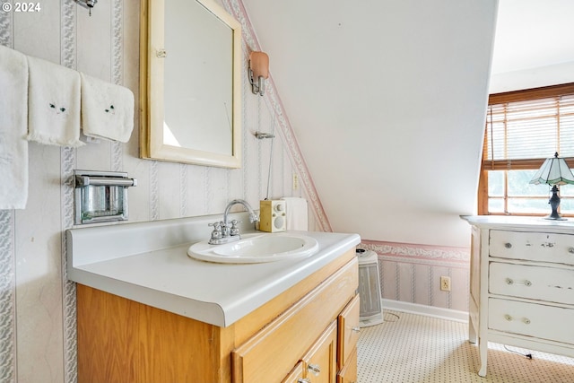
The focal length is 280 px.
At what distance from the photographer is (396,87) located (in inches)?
61.5

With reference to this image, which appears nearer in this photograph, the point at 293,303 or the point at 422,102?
the point at 293,303

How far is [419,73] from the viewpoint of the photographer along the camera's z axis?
4.88ft

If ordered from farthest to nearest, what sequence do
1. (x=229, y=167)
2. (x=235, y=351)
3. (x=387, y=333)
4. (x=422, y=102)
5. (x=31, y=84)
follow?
(x=387, y=333) → (x=422, y=102) → (x=229, y=167) → (x=31, y=84) → (x=235, y=351)

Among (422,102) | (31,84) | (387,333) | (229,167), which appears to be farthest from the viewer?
(387,333)

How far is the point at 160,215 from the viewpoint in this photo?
103cm

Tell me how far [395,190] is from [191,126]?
1.49 metres

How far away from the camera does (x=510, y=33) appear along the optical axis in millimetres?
1553

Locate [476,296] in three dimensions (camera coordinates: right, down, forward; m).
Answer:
(1.15, 0.63, 1.70)

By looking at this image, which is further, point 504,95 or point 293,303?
point 504,95

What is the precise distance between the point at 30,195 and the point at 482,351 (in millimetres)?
2082

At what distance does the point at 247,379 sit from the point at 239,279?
0.64 feet

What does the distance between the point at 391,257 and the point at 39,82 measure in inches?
94.4

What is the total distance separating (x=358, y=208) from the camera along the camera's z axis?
2256 mm

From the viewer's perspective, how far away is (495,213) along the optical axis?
2.08 metres

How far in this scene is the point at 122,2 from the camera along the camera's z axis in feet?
3.03

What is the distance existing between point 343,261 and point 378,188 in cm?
108

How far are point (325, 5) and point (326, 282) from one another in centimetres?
130

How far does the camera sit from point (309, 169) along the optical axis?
2.18m

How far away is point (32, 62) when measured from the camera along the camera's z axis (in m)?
0.65

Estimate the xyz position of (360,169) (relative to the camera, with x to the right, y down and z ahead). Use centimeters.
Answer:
(52, -15, 201)

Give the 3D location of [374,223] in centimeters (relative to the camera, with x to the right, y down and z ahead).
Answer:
(72, 27, 231)

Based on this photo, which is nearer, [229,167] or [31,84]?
[31,84]
